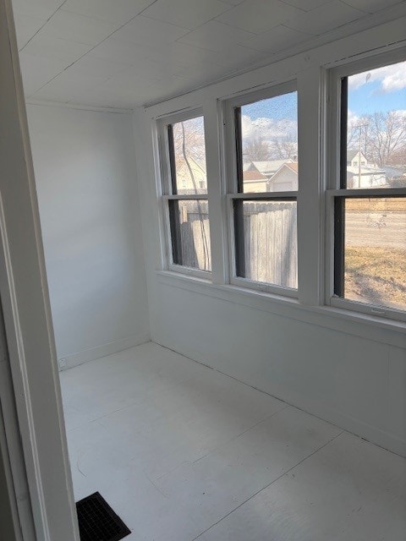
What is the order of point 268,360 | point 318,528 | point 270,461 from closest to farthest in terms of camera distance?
point 318,528, point 270,461, point 268,360

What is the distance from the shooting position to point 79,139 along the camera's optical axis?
3.42 meters

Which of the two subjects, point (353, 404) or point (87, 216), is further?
point (87, 216)

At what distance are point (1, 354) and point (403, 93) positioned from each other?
2170mm

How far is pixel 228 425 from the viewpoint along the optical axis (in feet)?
8.48

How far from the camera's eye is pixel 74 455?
2.38m

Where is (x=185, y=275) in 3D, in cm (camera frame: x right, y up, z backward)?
(-16, -4, -362)

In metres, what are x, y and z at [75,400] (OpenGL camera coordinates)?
(-0.99, -1.01, -3.03)

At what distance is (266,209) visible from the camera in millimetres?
2812

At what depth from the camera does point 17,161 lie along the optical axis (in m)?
0.71

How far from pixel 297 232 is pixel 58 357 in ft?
7.79

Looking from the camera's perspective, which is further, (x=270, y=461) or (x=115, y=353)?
(x=115, y=353)

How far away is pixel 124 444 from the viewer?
246cm

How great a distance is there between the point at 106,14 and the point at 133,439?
2.35m

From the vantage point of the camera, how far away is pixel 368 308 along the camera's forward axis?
228 cm

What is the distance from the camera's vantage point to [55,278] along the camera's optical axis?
3455 millimetres

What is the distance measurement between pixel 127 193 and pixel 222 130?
1.25 meters

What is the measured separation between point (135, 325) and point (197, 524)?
238 cm

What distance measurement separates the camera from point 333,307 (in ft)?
8.05

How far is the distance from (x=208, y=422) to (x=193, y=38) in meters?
2.32

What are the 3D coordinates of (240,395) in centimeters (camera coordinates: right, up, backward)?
(29, -95, -295)

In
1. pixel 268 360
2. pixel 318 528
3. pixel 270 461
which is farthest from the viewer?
pixel 268 360

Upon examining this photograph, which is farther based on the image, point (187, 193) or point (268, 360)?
point (187, 193)
